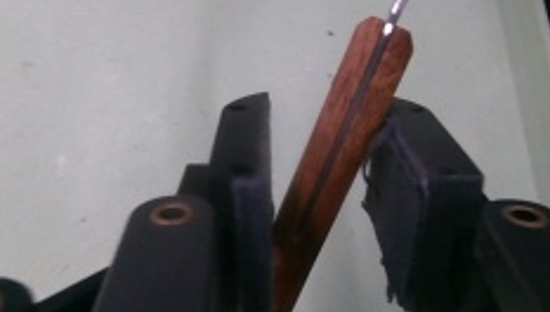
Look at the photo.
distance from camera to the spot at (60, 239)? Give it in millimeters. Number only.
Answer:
160
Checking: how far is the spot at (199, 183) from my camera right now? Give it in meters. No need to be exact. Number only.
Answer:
0.09
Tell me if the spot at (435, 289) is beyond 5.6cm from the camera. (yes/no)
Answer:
Yes.
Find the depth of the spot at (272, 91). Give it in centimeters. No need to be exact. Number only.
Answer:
18
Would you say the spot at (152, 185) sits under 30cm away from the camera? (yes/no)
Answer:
Yes.
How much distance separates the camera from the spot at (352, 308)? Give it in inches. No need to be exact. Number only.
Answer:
6
